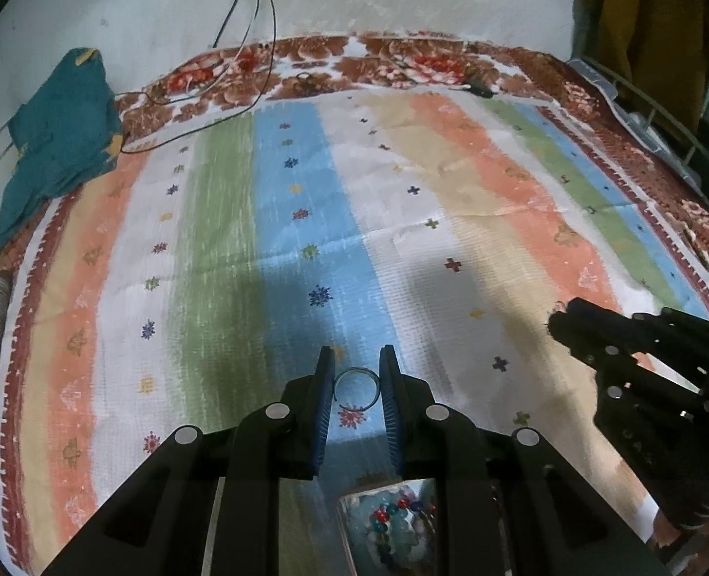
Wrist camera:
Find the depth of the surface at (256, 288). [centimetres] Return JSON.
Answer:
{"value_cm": 29.3}
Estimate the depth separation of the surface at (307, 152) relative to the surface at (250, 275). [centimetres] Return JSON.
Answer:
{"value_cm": 11.7}
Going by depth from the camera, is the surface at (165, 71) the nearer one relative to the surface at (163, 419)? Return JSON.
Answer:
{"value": false}
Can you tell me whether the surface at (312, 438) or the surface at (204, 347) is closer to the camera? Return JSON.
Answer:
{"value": "surface at (312, 438)"}
